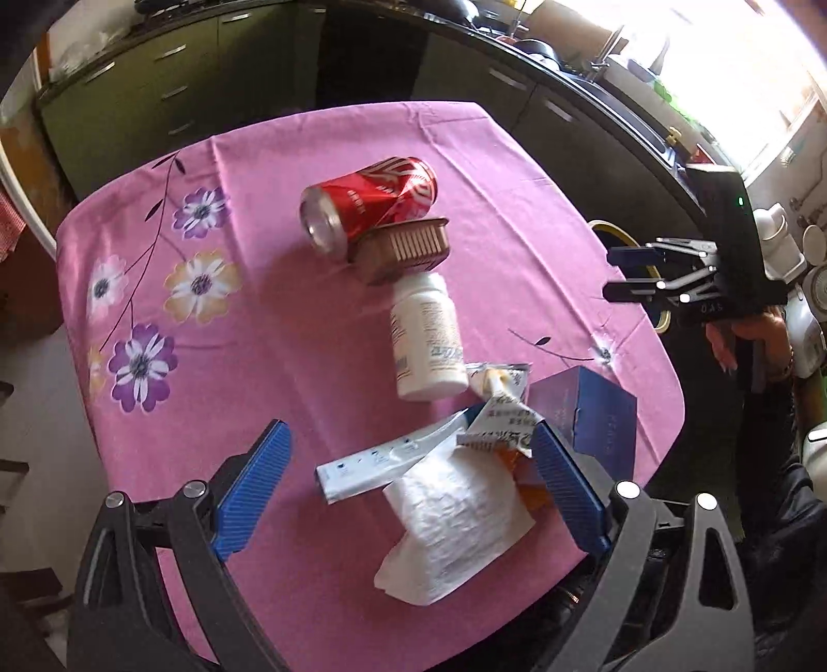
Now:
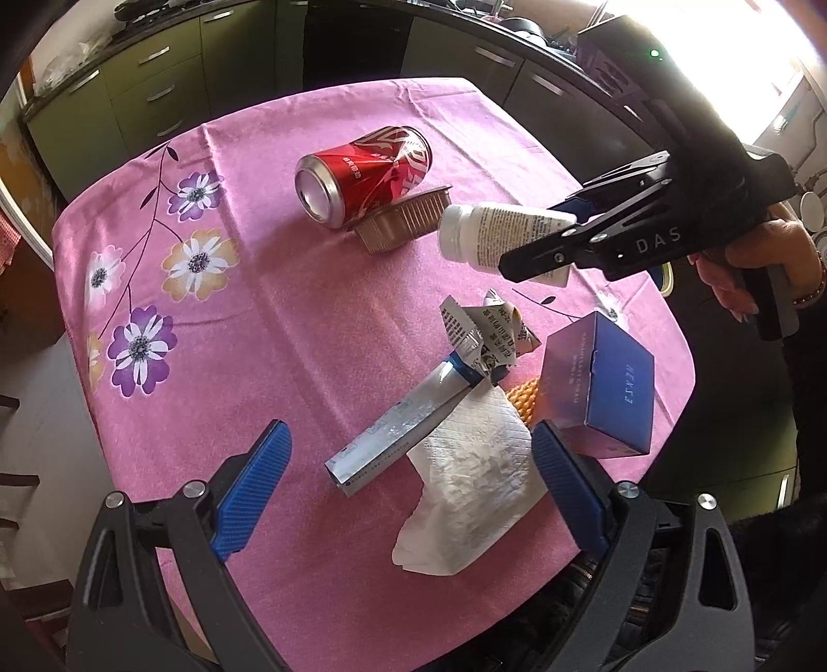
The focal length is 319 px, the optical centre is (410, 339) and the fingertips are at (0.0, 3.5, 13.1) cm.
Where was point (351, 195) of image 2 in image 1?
[354, 228]
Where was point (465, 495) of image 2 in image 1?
[438, 532]
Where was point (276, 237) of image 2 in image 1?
[279, 265]
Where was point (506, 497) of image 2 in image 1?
[482, 535]
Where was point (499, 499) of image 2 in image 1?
[475, 537]
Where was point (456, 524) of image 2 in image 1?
[429, 558]
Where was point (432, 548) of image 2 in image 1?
[407, 578]
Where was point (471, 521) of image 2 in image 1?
[445, 556]
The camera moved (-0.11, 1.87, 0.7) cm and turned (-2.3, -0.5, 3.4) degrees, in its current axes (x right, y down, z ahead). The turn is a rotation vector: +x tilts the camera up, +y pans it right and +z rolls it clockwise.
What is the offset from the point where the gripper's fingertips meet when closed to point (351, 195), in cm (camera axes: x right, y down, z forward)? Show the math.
In image 1: (354, 228)
Lens distortion: too large to triangulate
Estimated depth ≈ 20.6 cm
Right of the camera ≈ -4.2 cm
Down from the camera ≈ -10.1 cm
Offset = (right, down, depth) - fingertips = (-4.2, -10.1, 20.6) - (0.0, 3.5, 13.1) = (-4.2, -13.6, 7.5) cm
Between the fingers? no
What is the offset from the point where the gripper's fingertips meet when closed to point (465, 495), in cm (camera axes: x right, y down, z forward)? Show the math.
In image 1: (438, 532)
Lens distortion: too large to triangulate
Estimated depth ≈ 15.1 cm
Right of the camera ≈ 2.9 cm
Down from the camera ≈ 8.2 cm
Offset = (right, down, depth) - fingertips = (2.9, 8.2, 15.1) - (0.0, 3.5, 13.1) = (2.9, 4.7, 2.0) cm
Between the fingers? no
